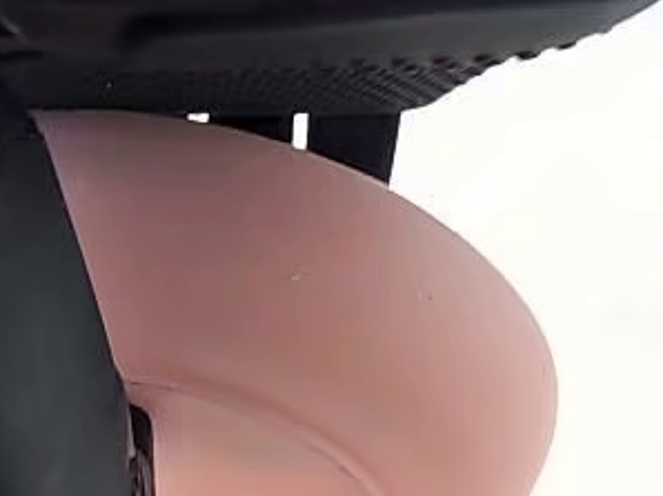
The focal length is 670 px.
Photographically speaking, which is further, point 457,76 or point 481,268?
point 481,268

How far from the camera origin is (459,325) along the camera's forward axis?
4.90 inches

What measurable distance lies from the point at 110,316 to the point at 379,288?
0.148ft

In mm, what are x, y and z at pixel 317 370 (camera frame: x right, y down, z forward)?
(-3, 21, 115)

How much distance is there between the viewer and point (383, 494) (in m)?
0.130

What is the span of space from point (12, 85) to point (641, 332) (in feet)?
1.402

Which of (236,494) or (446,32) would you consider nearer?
(446,32)

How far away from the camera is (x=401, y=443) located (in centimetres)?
12.5

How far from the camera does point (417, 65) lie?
0.068 metres

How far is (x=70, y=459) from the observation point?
0.073 m

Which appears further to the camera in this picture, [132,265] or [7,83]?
[132,265]

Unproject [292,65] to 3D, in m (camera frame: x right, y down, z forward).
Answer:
(-0.004, -0.017, 0.061)

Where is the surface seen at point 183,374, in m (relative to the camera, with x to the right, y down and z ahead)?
(-0.025, 0.021, 0.110)

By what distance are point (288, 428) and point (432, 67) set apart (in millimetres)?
72

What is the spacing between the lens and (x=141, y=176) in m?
0.103

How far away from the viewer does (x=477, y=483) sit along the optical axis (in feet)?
0.443

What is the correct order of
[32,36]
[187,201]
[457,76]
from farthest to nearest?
[187,201] > [457,76] > [32,36]

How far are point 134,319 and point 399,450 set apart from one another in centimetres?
5.3

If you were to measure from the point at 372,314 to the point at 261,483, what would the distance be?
42mm

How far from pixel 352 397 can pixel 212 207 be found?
0.134 ft

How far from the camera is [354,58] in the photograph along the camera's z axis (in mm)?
61

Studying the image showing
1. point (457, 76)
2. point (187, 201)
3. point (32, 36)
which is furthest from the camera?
point (187, 201)

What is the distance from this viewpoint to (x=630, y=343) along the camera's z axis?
1.414ft
